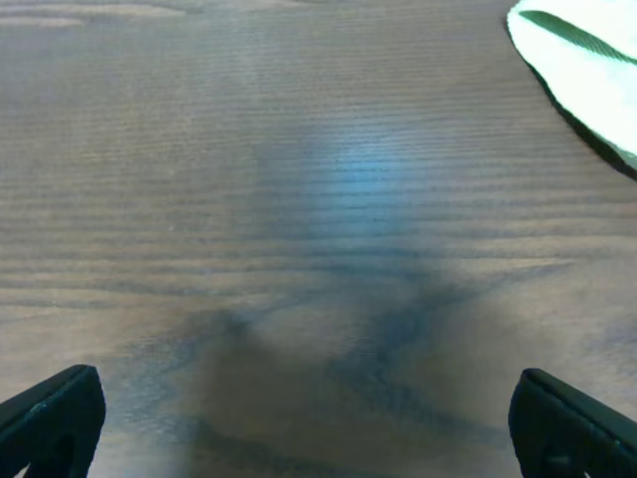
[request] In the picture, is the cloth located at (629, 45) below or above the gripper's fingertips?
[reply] above
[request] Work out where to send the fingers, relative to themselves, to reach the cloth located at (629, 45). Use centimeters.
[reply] right 17.5 / up 5.8 / forward 18.5
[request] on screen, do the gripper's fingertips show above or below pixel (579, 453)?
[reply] above
